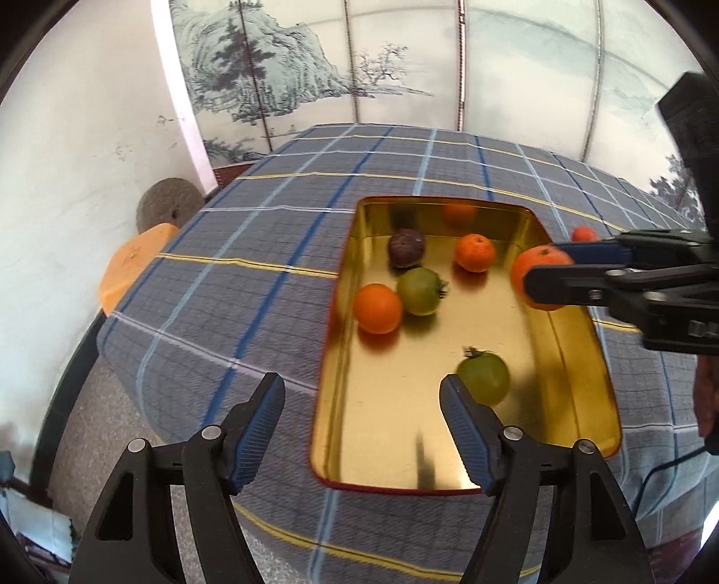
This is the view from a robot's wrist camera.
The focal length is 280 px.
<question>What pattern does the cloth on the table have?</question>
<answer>The cloth has a checked pattern of blue, white and yellow lines on grey.</answer>
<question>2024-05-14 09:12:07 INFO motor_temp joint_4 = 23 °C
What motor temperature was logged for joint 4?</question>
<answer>23 °C</answer>
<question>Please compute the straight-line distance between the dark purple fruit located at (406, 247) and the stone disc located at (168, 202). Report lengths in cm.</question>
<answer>155.4 centimeters</answer>
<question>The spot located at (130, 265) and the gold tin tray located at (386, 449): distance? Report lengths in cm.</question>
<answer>85.6 centimeters</answer>
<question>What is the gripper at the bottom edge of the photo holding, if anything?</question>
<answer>Nothing, it's empty.</answer>
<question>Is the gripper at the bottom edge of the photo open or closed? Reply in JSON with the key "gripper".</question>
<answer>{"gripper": "open"}</answer>
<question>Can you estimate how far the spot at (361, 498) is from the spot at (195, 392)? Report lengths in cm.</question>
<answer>15.1 centimeters</answer>
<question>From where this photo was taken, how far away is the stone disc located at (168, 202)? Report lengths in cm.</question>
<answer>119.2 centimeters</answer>
